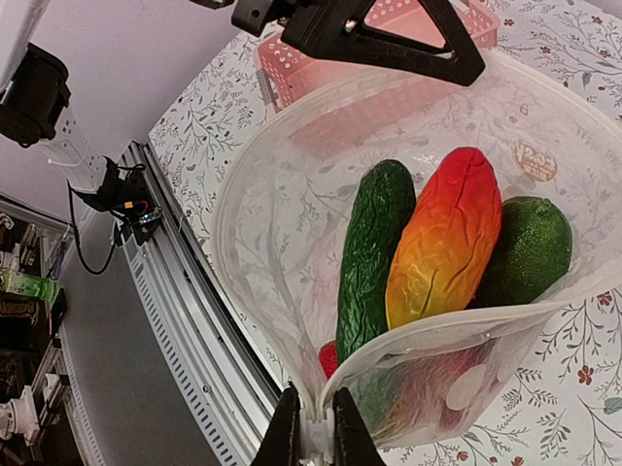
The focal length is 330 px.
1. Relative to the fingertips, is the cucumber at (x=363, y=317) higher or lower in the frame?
The cucumber at (x=363, y=317) is higher in the frame.
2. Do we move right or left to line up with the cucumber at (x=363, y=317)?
Right, judging by the image.
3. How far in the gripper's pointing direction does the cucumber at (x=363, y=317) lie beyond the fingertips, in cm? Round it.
About 6 cm.
